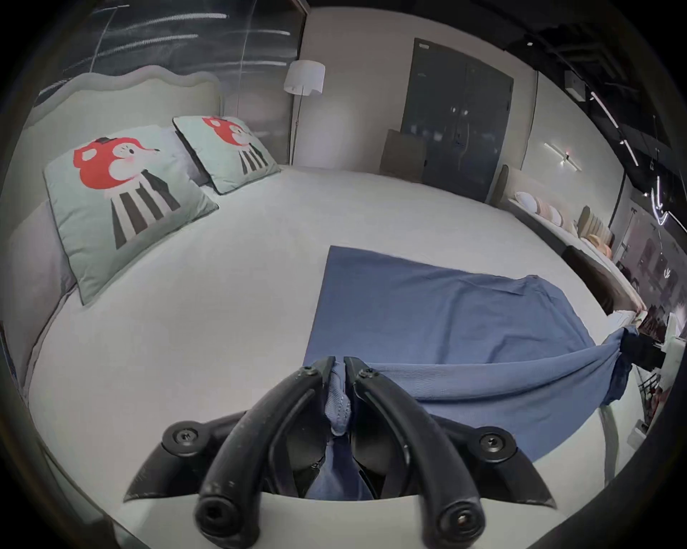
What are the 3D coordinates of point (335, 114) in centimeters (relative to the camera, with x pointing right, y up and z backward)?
(-10.0, 192.8, -196.5)

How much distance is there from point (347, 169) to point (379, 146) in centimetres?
49.3

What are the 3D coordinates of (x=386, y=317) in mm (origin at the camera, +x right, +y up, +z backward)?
(53, -55, -249)

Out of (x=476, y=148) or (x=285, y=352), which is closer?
(x=285, y=352)

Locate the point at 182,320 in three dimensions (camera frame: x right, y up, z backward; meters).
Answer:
(-0.206, -0.059, -0.203)

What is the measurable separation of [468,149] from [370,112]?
136.1 cm

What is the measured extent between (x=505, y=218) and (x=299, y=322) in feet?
3.863

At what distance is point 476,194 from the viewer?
237.8 cm

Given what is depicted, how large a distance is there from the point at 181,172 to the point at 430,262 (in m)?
0.634

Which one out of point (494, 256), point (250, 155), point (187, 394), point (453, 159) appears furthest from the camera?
point (453, 159)

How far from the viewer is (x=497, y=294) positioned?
0.306 metres

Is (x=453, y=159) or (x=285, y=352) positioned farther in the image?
(x=453, y=159)

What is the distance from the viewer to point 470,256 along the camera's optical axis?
0.416 metres

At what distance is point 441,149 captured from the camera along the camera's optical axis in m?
2.107

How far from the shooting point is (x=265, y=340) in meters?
0.206

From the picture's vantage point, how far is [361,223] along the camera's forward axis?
0.472 m

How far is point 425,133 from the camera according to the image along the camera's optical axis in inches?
79.25

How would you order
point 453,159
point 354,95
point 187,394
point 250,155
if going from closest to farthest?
1. point 187,394
2. point 250,155
3. point 354,95
4. point 453,159

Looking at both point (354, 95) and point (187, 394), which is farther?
point (354, 95)

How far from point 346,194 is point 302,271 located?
1.458 feet

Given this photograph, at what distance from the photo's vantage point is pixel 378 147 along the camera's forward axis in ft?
7.178

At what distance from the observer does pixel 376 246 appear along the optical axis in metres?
0.390

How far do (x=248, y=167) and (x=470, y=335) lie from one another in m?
0.851
